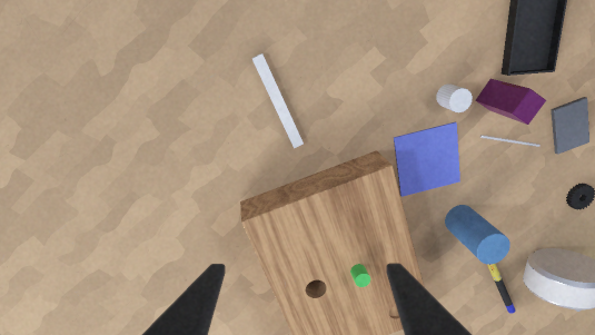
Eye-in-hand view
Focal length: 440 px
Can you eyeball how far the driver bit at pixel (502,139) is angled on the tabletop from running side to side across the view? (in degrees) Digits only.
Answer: 10
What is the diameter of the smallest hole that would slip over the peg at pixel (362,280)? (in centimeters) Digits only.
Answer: 1.6
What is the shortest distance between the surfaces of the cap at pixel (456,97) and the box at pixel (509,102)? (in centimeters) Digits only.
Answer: 2.0
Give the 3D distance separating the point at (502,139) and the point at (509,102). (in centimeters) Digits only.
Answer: 7.8
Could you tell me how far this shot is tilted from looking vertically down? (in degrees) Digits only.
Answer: 20
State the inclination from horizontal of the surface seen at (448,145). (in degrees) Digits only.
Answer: 0
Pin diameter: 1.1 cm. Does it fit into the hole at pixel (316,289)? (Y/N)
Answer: Y
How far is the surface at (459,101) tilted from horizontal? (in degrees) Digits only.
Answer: 0
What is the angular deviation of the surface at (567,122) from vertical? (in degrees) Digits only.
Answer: 90
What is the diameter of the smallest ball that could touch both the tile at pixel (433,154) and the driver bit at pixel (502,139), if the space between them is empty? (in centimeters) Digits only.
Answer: 2.6
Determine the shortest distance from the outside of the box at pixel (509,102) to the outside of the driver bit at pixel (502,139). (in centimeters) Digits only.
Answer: 2.6
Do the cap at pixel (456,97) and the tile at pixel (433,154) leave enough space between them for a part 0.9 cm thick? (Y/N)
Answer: Y
